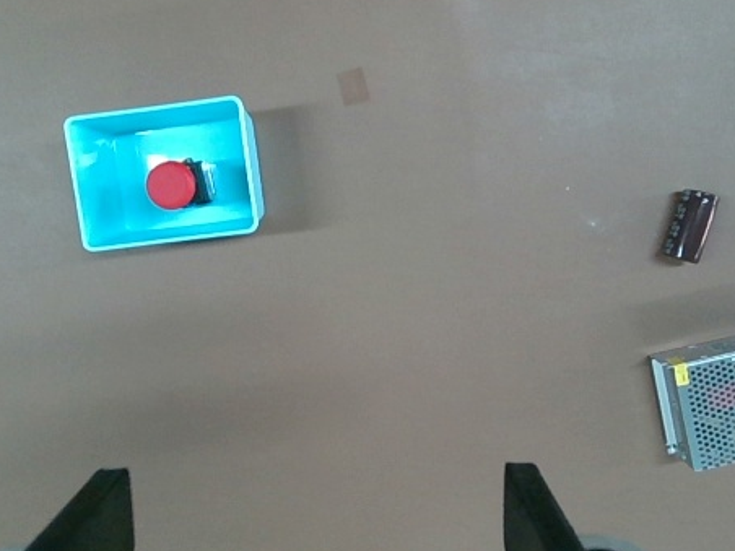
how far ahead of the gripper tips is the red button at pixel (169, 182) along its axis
The red button at pixel (169, 182): 339 millimeters.
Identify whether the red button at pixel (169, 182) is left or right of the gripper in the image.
Left, judging by the image.
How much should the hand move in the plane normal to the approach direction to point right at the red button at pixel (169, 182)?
The gripper should go 141 millimeters left and 80 millimeters up.
